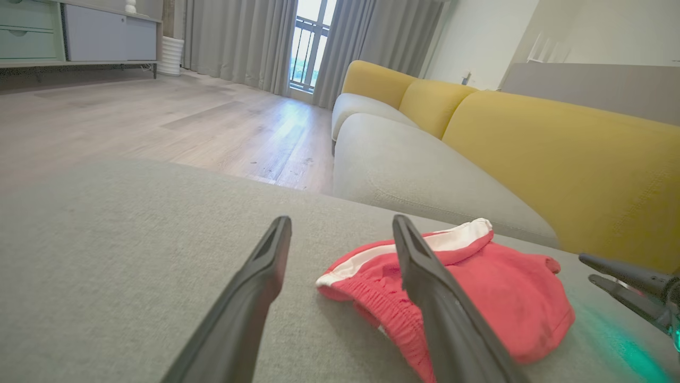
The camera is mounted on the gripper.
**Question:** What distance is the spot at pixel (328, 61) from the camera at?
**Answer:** 10.8 feet

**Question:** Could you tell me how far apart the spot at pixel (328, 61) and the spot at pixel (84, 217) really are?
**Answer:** 11.7 feet

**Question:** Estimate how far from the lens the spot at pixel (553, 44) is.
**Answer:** 4.9 feet

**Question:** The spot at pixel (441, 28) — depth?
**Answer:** 9.8 feet

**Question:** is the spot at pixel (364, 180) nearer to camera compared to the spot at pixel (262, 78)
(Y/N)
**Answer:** Y

